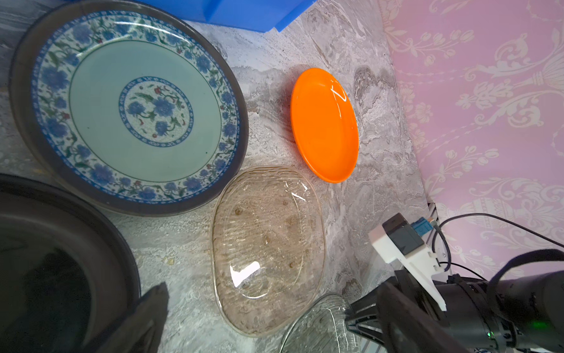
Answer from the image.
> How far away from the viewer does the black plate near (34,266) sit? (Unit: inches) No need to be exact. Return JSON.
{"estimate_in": 4}
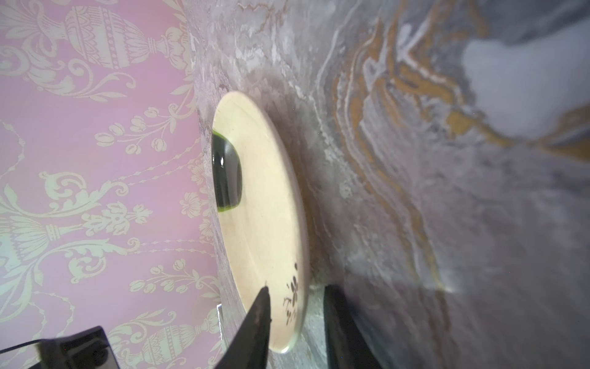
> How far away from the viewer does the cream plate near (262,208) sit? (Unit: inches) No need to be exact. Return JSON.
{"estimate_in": 6}
